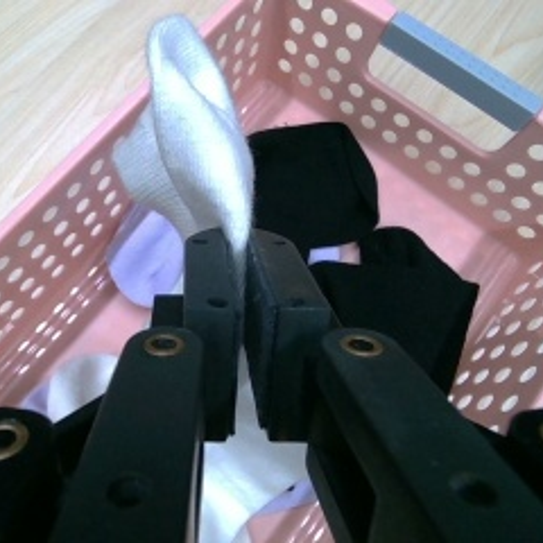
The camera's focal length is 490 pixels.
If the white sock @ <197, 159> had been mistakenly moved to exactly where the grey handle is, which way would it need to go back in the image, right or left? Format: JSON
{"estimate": "left"}
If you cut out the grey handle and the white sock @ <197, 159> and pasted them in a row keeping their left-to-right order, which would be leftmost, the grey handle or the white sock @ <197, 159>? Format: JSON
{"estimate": "the white sock"}
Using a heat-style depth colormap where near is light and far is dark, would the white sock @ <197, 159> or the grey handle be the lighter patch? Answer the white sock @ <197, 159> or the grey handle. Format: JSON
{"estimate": "the white sock"}
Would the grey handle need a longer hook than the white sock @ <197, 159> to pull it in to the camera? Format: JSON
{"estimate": "yes"}
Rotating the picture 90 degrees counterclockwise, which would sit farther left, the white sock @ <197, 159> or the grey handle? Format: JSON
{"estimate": "the grey handle"}
